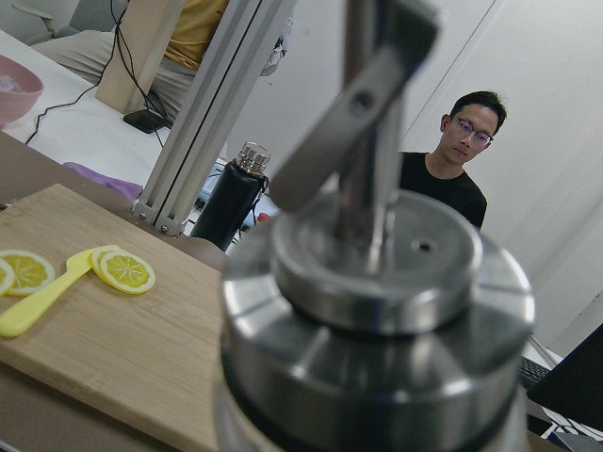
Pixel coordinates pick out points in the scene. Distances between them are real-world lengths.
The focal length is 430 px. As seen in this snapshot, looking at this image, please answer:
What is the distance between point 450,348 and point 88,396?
11.88 inches

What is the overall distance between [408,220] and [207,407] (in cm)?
29.2

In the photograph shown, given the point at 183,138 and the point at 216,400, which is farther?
the point at 183,138

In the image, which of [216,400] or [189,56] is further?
[189,56]

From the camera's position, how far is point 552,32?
202.3cm

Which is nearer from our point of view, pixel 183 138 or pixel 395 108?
pixel 395 108

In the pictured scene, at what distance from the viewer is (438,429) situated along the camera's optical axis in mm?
119

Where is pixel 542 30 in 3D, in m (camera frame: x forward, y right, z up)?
(2.025, 1.126, 0.909)

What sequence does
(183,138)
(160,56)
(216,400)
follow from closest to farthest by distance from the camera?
(216,400), (183,138), (160,56)

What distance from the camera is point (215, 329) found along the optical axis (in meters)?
0.45

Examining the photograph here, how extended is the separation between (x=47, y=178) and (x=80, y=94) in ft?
2.24

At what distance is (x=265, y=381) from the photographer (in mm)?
127

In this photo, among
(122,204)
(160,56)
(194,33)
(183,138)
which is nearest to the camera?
(183,138)

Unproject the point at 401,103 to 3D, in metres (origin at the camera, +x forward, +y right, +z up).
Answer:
(0.119, 0.027, 0.033)

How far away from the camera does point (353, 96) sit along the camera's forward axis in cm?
11.7

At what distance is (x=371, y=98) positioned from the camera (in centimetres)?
11.6

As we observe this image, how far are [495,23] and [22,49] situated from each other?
1.94m

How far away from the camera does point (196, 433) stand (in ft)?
1.12

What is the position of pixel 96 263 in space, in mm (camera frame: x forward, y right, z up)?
(423, -199, -38)

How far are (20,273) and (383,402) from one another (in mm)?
358

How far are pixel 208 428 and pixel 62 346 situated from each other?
0.13 meters

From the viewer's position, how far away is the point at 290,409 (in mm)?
124

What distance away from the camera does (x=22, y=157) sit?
0.54 metres
